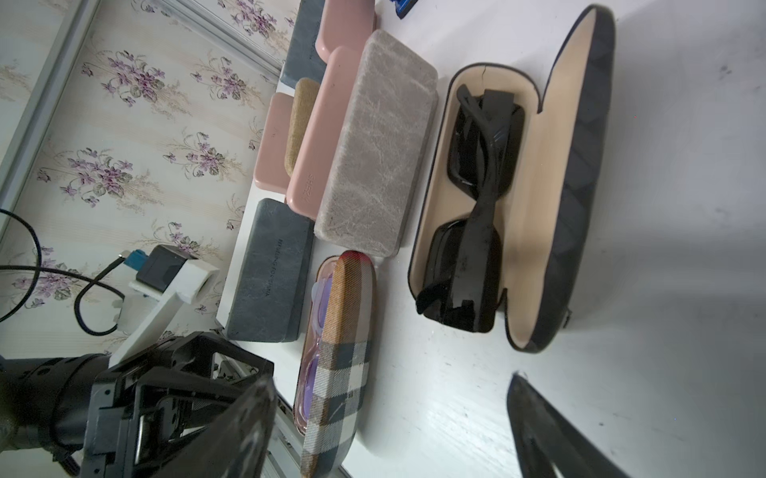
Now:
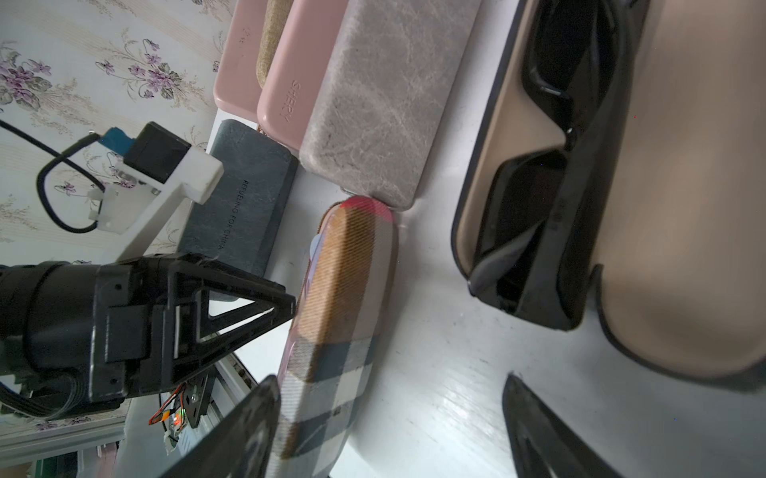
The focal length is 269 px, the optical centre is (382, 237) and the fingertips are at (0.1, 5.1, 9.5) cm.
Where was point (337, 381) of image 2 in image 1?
[349, 371]
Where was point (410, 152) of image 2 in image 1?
[388, 219]
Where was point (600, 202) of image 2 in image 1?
[499, 249]
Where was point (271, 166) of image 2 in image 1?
[297, 227]
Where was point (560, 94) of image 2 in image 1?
[470, 183]
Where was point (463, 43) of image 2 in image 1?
[420, 142]
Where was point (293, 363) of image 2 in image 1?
[321, 360]
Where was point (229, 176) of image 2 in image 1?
[268, 237]
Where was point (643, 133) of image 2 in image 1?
[523, 202]
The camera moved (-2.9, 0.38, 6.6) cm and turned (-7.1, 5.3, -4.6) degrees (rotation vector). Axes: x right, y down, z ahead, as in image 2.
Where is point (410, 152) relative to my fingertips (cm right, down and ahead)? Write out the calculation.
Same point in image 1: (388, 219)
Lens distortion: small
Corrected for the turn = (388, 219) rotated by (7.1, -5.3, 4.6) degrees = (366, 185)
Disparity in x = 366 - 410 = -44 px
Pixels from centre = 366 - 382 = -16 px
Depth = (focal length · move right - pixels from centre · move ahead) / disparity = (269 · (-2.9) - (-16) · 6.6) / (-44) = (-780.1 - (-105.6)) / (-44) = -674.5 / (-44) = 15.3 cm
Right of the camera ≈ 1.6 cm
Down from the camera ≈ -4.5 cm
From the fingertips = (right, down, depth) - fingertips = (1.6, -4.5, 15.3) - (0.1, 5.1, 9.5) = (1.5, -9.6, 5.8) cm
Between the fingers? no
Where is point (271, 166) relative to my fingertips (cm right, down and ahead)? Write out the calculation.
Same point in image 1: (297, 227)
Lens distortion: small, but non-square pixels can throw off triangulation
Depth by eye ≈ 28.1 cm
Right of the camera ≈ -11.6 cm
Down from the camera ≈ -7.0 cm
From the fingertips = (right, down, depth) - fingertips = (-11.6, -7.0, 28.1) - (0.1, 5.1, 9.5) = (-11.7, -12.1, 18.6) cm
Between the fingers? no
